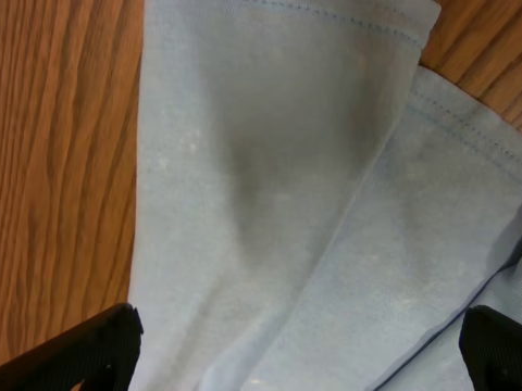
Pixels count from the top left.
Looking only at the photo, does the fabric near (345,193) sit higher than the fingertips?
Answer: Yes.
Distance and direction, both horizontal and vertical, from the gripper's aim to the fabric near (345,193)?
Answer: Right: 1.9 centimeters, up: 0.8 centimeters.
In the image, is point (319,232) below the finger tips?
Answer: No.
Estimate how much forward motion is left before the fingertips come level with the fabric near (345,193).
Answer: Approximately 6.8 centimeters.
